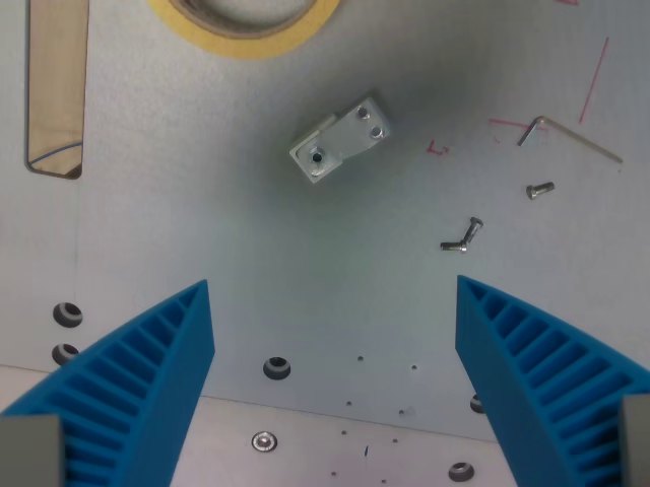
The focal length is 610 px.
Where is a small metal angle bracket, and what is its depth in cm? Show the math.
Pixel: (340, 139)
Edges: (298, 165), (381, 111)
Size in pixels = √((381 − 298)² + (165 − 111)²) = 99 px
True size ≈ 4.7 cm
Depth = focal length × true size ÷ size in pixels = 610 × 4.7 ÷ 99 = 29.0 cm
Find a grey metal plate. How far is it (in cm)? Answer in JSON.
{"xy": [254, 233], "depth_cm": 32.0}
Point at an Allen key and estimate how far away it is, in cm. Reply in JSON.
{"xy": [584, 141], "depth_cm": 30.2}
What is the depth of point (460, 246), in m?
0.32
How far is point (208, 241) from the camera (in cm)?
32.1
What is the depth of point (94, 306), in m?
0.34
